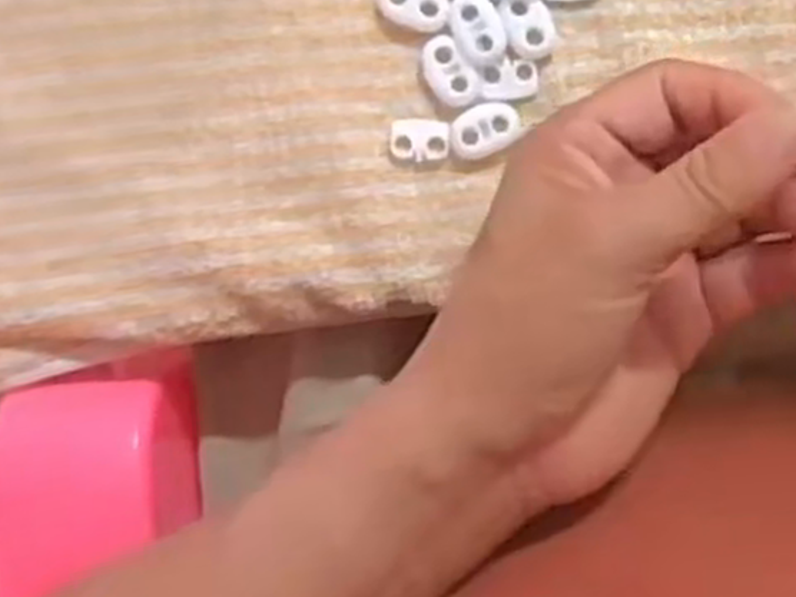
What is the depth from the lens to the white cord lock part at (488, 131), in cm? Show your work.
Edges: (450, 129), (525, 129)
Physical size across the view ~ 2.3 cm
Size in pixels = 525 - 450 = 75 px
Focal length ~ 1130 px
Distance = focal length * physical size / size in pixels = 1130 * 2.3 / 75 = 34.7 cm
